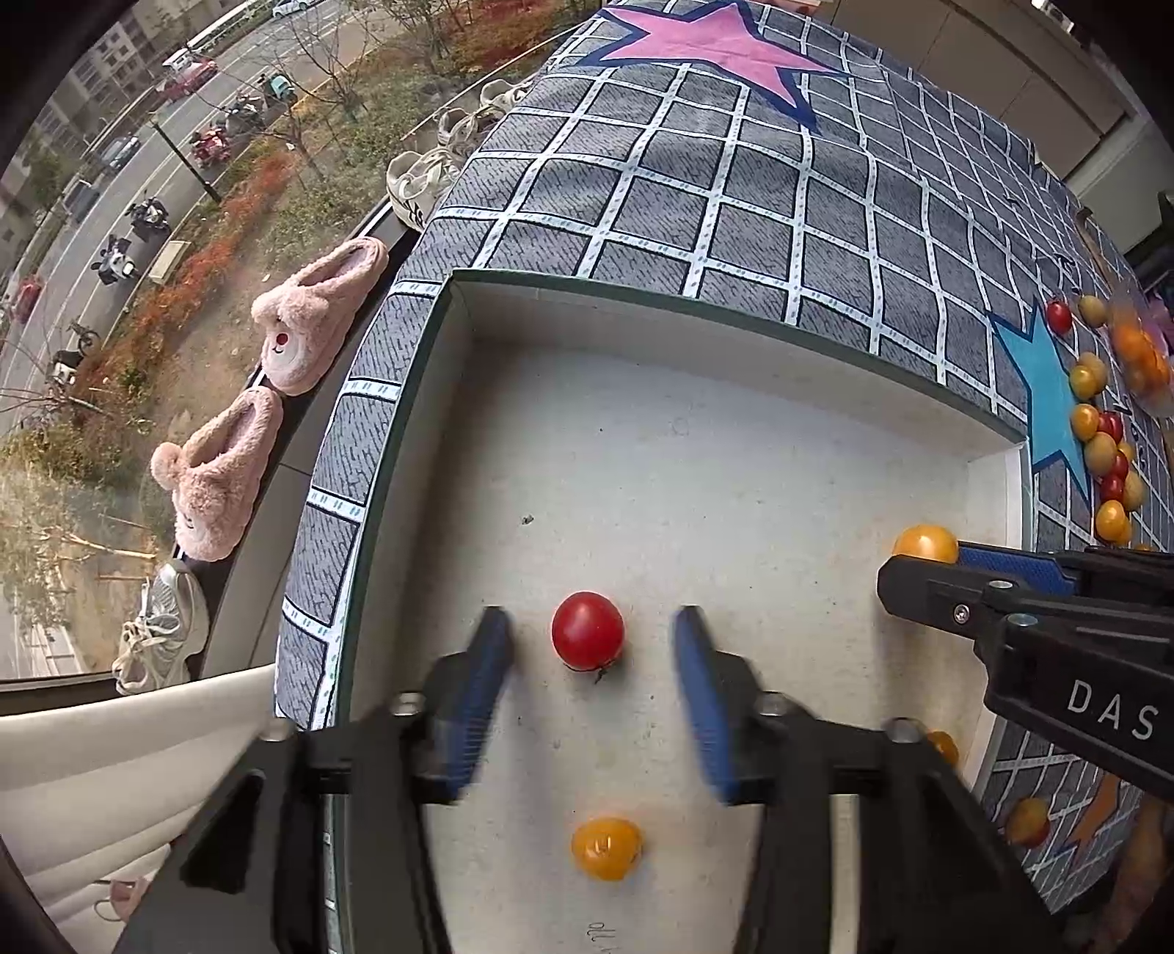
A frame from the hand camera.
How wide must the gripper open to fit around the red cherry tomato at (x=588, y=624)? 1.9 cm
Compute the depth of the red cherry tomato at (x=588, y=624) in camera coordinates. 11.6 cm
